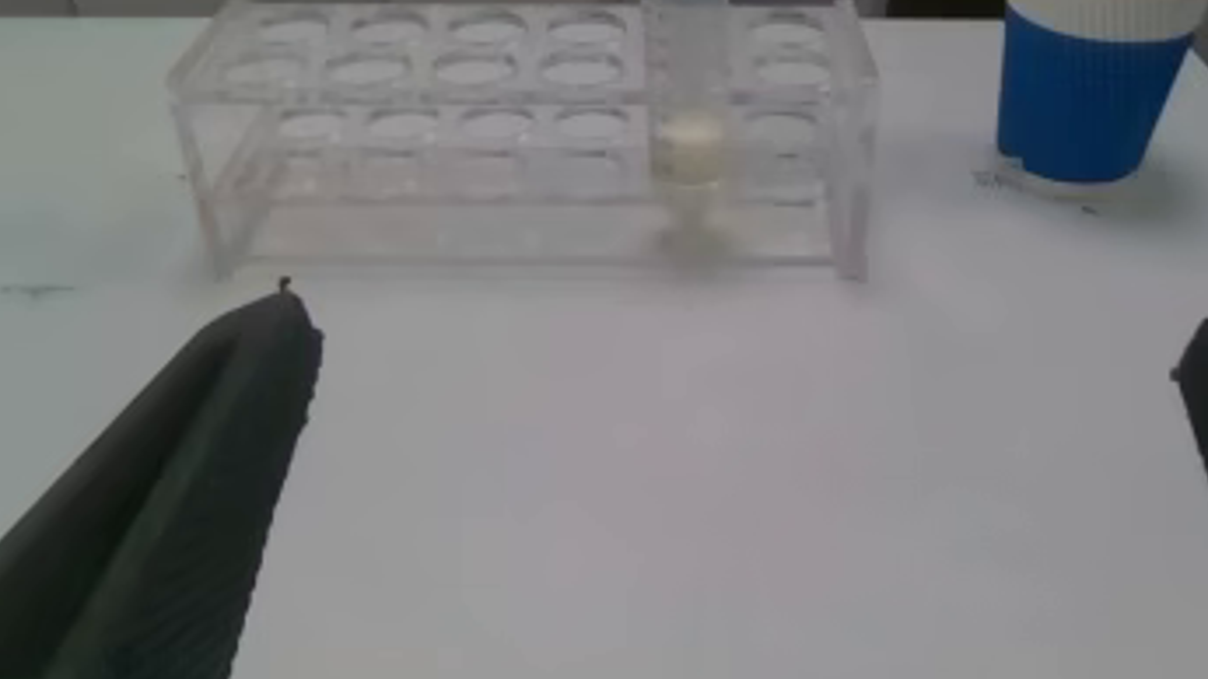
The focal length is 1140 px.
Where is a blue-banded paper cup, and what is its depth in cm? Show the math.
Location: (1101, 26)
Opposite edges: (1006, 27), (1172, 82)
Span in pixels = √((1172 − 1006)² + (82 − 27)²) = 175 px
Physical span ≈ 6.5 cm
Distance from the camera = focal length × physical span / span in pixels = 1140 × 6.5 / 175 = 42.3 cm
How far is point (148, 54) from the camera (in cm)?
56.9
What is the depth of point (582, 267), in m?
0.417
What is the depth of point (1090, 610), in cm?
29.6
